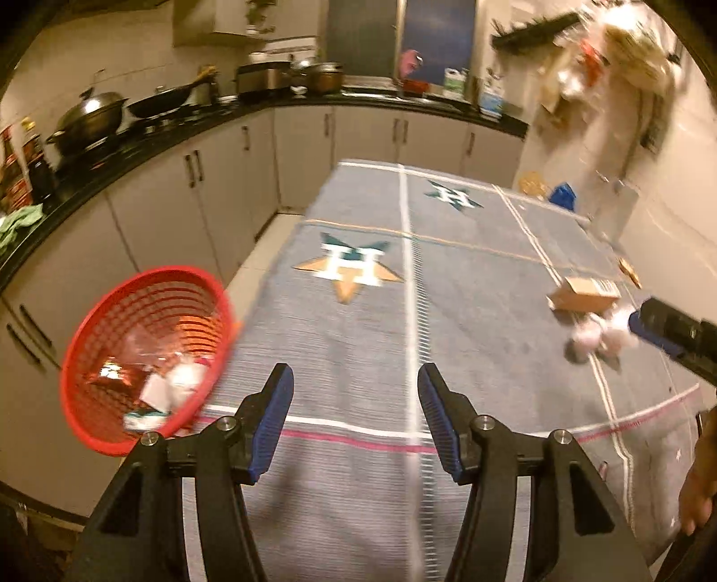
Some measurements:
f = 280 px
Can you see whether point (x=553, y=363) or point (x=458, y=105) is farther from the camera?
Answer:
Point (x=458, y=105).
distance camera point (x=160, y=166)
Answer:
628 millimetres.
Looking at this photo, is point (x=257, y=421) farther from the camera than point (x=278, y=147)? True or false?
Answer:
False.
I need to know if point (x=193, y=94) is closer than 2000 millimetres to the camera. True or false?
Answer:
True.
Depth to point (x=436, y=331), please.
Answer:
223 millimetres.
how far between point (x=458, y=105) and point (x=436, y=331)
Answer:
1872 millimetres.
